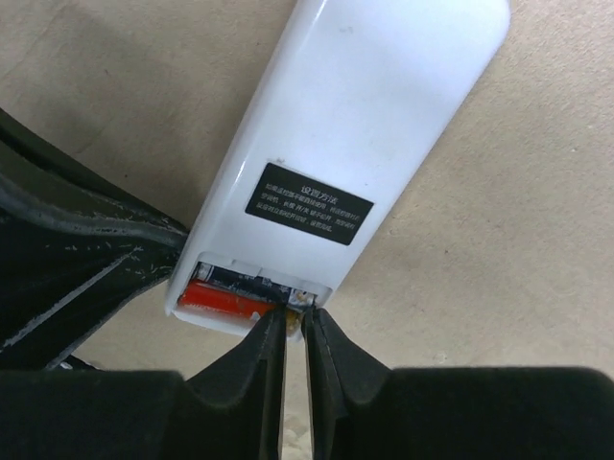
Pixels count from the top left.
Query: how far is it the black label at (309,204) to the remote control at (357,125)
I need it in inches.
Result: That's roughly 1.1 inches.
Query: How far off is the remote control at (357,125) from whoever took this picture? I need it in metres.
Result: Approximately 0.118 metres.
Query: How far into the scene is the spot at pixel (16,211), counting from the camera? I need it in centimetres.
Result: 6.7 centimetres.
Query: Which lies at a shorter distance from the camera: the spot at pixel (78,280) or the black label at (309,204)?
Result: It's the spot at pixel (78,280).
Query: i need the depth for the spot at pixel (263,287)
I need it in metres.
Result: Looks like 0.142 metres.
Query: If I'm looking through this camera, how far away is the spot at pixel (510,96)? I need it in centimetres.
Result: 13.2 centimetres or so.
